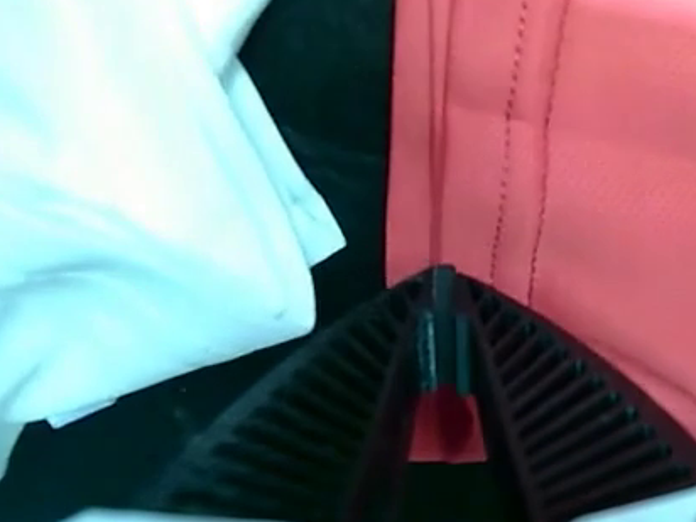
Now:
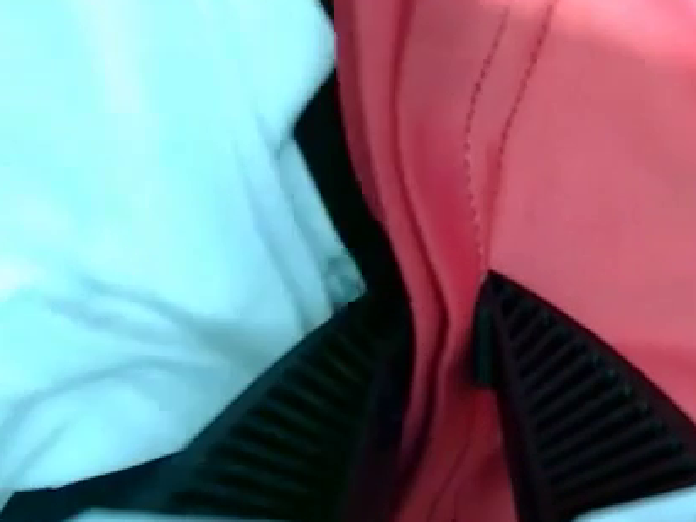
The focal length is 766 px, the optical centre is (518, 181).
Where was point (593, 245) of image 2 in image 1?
[510, 176]
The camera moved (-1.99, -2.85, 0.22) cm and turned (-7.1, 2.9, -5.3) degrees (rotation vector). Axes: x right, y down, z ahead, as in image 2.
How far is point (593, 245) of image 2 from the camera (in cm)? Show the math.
Same point in image 1: (510, 176)
Lens distortion: small
With the camera's turn undone = (510, 176) rotated by (7.1, -2.9, 5.3) degrees = (476, 78)
Shift in y = 78 - 245 = -167 px
Pixels from centre = 78 - 181 = -103 px
Depth = (focal length * move down - pixels from centre * move ahead) / shift = (766 * (-2.85) - (-103) * 0.22) / (-167) = (-2183.1 - (-22.66)) / (-167) = -2160.44 / (-167) = 12.9 cm
